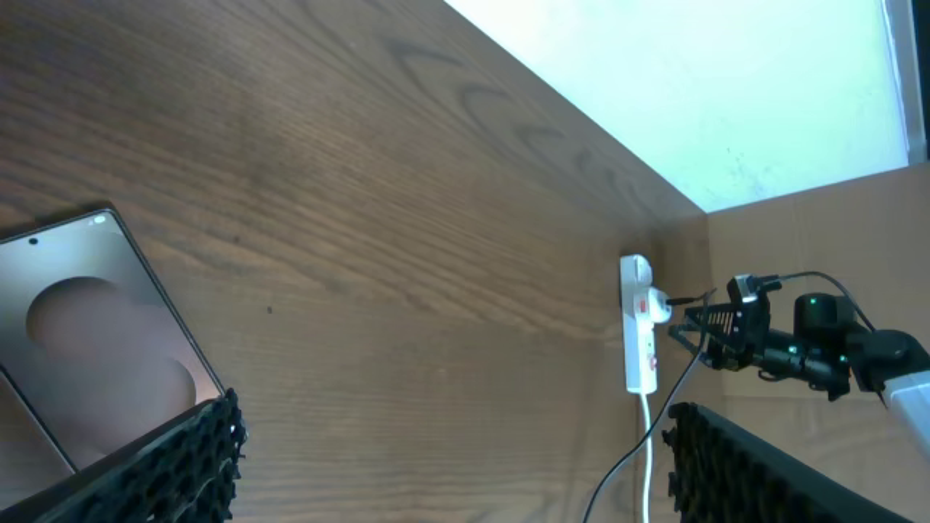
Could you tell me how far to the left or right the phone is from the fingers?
Left by 20 centimetres

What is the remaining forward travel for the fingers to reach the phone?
~13 centimetres

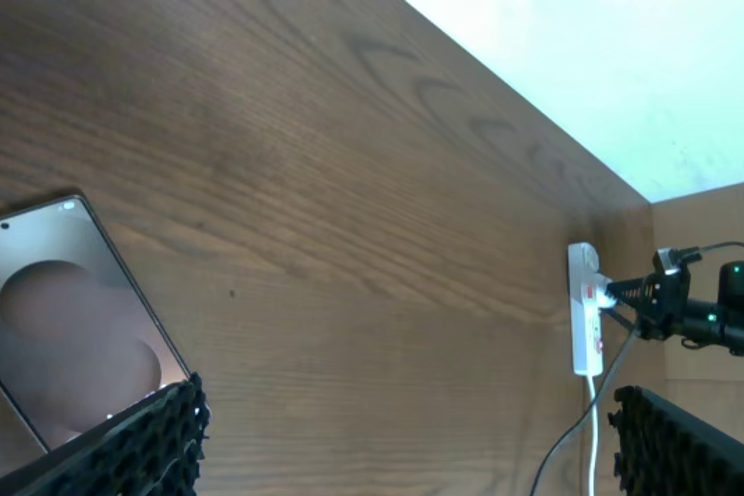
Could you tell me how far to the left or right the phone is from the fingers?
Left by 20 centimetres

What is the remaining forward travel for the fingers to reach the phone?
~13 centimetres

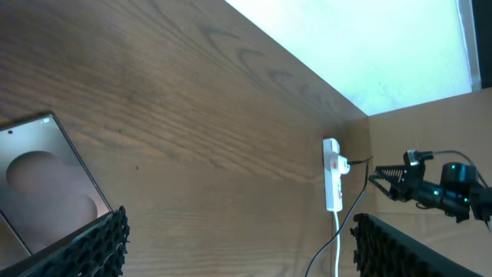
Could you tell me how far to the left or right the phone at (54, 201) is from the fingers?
Left by 20 centimetres

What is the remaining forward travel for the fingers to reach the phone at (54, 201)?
~13 centimetres

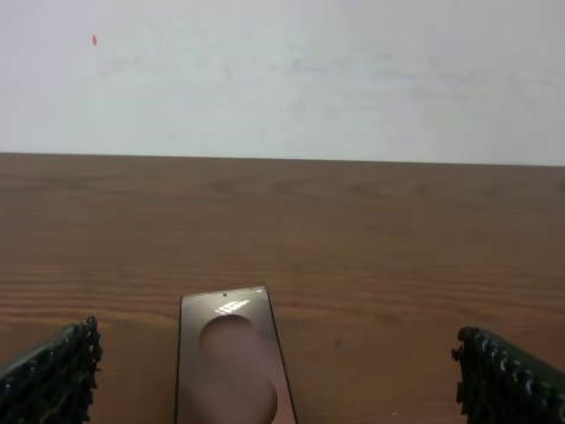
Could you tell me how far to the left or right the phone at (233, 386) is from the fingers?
Left by 4 centimetres

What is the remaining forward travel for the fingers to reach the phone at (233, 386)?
~11 centimetres

